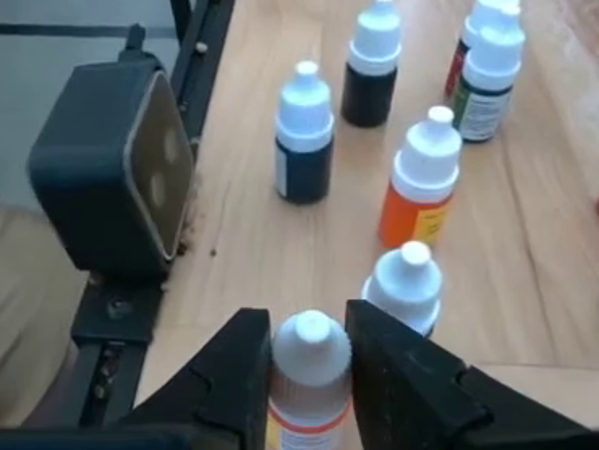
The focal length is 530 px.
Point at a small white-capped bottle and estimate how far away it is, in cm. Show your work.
Pixel: (403, 284)
Endpoints: (377, 260), (439, 299)
Size in the image = sqrt((439 - 377)^2 + (299 - 260)^2) = 73 px
Real size: about 1.5 cm
Distance from the camera = focal length * real size / size in the image = 530 * 1.5 / 73 = 10.9 cm
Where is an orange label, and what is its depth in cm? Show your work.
Pixel: (410, 220)
Endpoints: (381, 214), (441, 226)
Size in the image = sqrt((441 - 381)^2 + (226 - 214)^2) = 61 px
Real size: about 1.8 cm
Distance from the camera = focal length * real size / size in the image = 530 * 1.8 / 61 = 15.6 cm
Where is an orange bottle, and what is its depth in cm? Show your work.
Pixel: (424, 172)
Endpoints: (393, 172), (454, 187)
Size in the image = sqrt((454 - 393)^2 + (187 - 172)^2) = 63 px
Real size: about 1.7 cm
Distance from the camera = focal length * real size / size in the image = 530 * 1.7 / 63 = 14.3 cm
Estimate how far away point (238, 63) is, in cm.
23.5
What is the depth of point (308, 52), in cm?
23.7
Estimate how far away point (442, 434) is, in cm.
6.2
